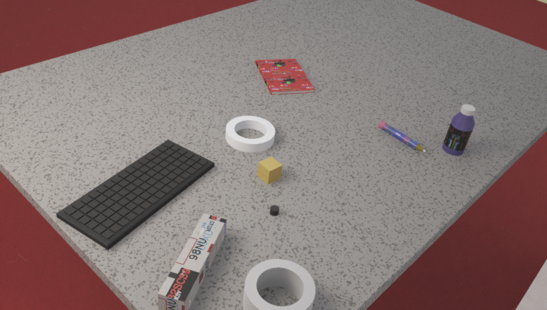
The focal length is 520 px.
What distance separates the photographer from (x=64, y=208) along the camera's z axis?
37.59 inches

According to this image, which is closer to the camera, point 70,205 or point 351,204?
point 70,205

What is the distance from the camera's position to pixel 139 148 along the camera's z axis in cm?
114.1

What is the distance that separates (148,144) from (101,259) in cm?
33.5

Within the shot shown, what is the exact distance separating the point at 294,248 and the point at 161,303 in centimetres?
26.3

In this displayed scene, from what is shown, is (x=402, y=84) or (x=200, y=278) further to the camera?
(x=402, y=84)

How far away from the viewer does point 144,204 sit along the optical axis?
98.1 centimetres

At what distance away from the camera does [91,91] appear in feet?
4.283

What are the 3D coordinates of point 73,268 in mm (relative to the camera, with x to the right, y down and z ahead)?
(-714, 407, 1860)

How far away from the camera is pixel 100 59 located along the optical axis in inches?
56.61

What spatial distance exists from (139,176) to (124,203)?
84mm

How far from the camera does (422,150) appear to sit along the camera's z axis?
1229mm

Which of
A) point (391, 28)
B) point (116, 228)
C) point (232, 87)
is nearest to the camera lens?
point (116, 228)

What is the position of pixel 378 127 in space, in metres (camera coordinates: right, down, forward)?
(0.264, -0.069, 1.303)

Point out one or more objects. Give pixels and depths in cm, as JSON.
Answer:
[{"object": "bottle", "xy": [459, 131], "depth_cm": 120.4}, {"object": "keyboard", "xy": [135, 194], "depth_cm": 100.3}]

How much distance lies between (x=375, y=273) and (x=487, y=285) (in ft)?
4.194

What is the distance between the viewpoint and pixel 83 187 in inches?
40.36

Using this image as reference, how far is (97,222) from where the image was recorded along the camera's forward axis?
93.6 centimetres
